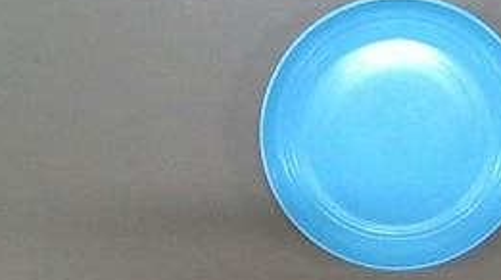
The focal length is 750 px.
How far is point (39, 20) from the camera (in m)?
0.540
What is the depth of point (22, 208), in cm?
56.7
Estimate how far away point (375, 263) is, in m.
0.550
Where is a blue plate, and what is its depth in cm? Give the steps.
Position in the image: (398, 117)
Edges: (301, 230), (496, 34)
Size in the image = √((496 − 301)² + (230 − 34)²) = 276 px
Real size ≈ 19.7 cm
Distance = focal length × real size ÷ size in the image = 750 × 19.7 ÷ 276 = 53.5 cm
